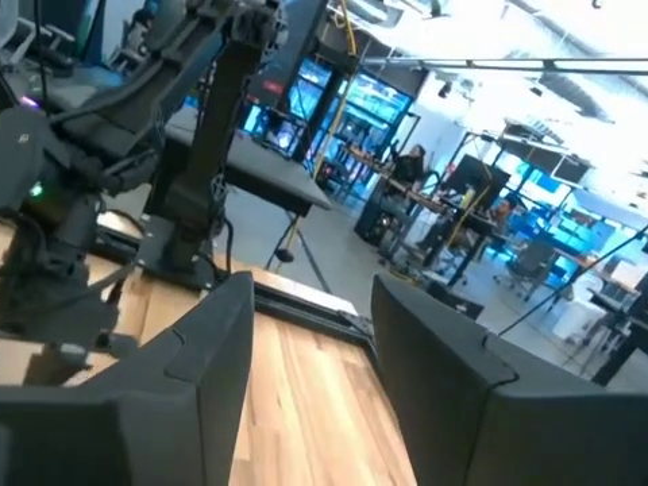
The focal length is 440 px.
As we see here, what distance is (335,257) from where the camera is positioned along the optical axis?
166.88 inches

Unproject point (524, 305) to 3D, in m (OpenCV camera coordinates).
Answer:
(2.214, 0.701, 5.094)

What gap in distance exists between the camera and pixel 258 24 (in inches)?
18.38

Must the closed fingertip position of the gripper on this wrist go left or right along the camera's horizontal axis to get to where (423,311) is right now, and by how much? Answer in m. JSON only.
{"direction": "right", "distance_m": 0.019}

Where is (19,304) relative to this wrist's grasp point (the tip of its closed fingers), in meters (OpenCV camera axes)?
(-0.210, 0.024, 0.171)

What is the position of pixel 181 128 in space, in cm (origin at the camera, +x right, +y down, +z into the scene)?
(-35.0, -27.9, 103.8)

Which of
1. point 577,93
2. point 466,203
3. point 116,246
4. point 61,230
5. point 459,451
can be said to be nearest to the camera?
point 459,451

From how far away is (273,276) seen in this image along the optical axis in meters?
0.87

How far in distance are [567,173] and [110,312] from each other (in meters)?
5.59

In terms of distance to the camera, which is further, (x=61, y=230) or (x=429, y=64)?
(x=429, y=64)

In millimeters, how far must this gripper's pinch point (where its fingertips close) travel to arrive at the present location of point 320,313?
699

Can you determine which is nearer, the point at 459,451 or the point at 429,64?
the point at 459,451

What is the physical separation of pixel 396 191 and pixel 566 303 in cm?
225.8

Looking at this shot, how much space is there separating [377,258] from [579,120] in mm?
2652

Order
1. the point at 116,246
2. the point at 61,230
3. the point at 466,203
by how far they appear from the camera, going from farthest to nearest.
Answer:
the point at 466,203 > the point at 116,246 > the point at 61,230

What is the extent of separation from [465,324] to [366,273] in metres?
4.18

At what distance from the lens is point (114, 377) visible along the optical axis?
2.27 inches

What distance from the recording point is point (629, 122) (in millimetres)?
4859

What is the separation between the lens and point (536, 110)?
5132 millimetres

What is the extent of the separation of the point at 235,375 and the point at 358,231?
5.39m

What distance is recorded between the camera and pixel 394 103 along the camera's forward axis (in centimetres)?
532.5

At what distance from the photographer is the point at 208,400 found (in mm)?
62

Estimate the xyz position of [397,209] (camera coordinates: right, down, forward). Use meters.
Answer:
(0.827, -0.379, 5.134)

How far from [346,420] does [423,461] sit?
531mm

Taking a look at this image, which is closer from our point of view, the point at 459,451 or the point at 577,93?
the point at 459,451

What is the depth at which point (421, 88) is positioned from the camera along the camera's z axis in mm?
5311

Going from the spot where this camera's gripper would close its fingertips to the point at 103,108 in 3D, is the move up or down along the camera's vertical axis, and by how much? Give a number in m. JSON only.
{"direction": "up", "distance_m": 0.131}
